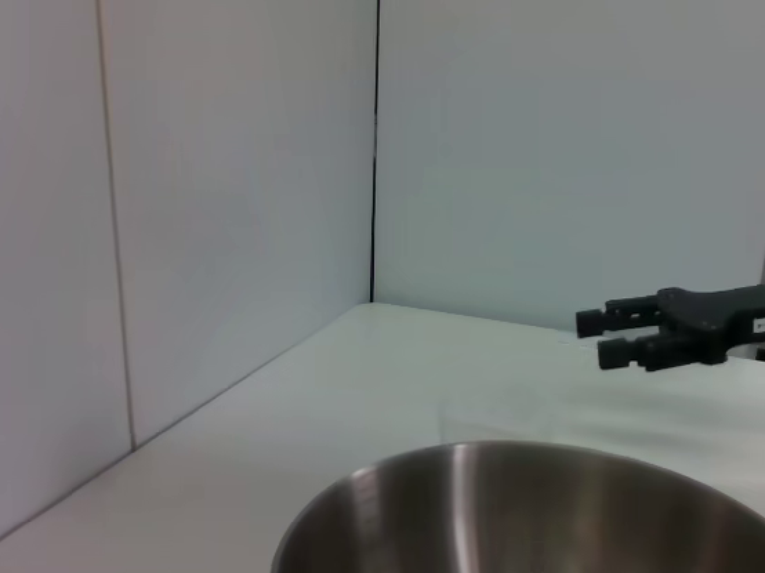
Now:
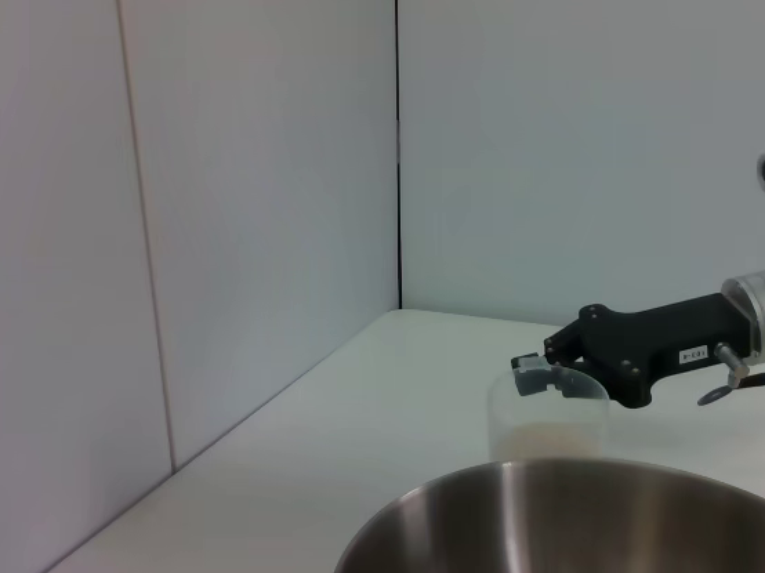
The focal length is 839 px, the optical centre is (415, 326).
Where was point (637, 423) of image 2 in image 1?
[593, 416]
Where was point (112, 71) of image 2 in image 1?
[85, 46]
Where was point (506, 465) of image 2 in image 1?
[458, 447]
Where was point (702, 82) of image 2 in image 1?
[673, 90]
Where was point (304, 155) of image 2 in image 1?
[278, 143]
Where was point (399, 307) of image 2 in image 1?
[370, 300]
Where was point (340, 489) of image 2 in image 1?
[298, 472]
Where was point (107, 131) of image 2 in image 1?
[77, 106]
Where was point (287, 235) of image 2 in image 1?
[258, 221]
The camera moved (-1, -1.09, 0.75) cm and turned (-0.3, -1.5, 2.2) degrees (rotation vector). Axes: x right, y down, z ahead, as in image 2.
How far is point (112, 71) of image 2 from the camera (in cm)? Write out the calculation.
In image 1: (85, 46)
Lens distortion: small
Corrected for the turn = (85, 46) rotated by (0.3, 1.5, -2.2) degrees = (99, 56)
Shift in y = 56 − 71 = -15 px
Pixels from centre = 56 − 326 = -270 px
Depth = (focal length × move down − pixels from centre × move ahead) / shift = (839 × (-1.09) − (-270) × 0.75) / (-15) = (-914.51 − (-202.5)) / (-15) = -712.01 / (-15) = 47.5 cm
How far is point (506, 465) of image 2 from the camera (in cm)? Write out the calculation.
In image 1: (458, 447)
Lens distortion: small
Corrected for the turn = (458, 447) rotated by (0.3, 1.5, -2.2) degrees = (485, 441)
Shift in y = 441 − 465 = -24 px
Pixels from centre = 441 − 326 = 115 px
Depth = (focal length × move down − pixels from centre × move ahead) / shift = (839 × (-1.09) − 115 × 0.75) / (-24) = (-914.51 − 86.25) / (-24) = -1000.76 / (-24) = 41.7 cm
